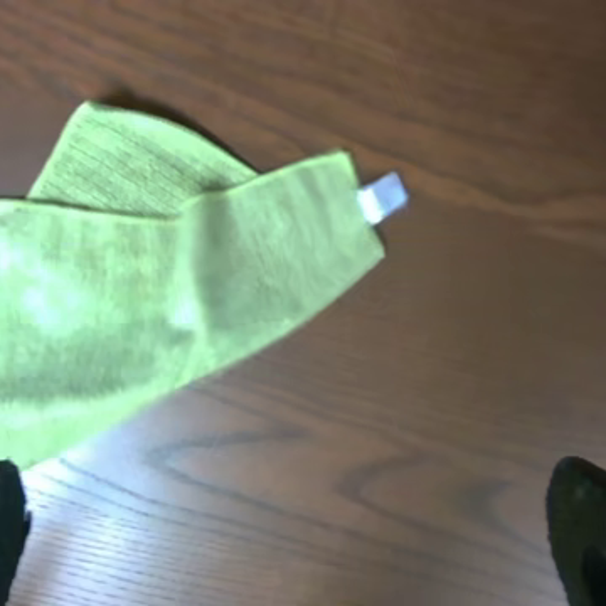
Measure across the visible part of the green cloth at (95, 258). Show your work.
Real size: about 17.2 cm
Opposite edges: (46, 164), (165, 392)
Size in pixels = sqrt((165 - 46)^2 + (392 - 164)^2) = 257 px
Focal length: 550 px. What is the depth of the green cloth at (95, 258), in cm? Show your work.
Distance = focal length * real size / size in pixels = 550 * 17.2 / 257 = 36.8 cm
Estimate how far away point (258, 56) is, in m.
0.351
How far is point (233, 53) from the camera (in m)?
0.350
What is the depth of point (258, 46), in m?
0.350
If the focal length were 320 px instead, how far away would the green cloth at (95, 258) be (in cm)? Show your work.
Distance = focal length * real size / size in pixels = 320 * 17.2 / 257 = 21.4 cm
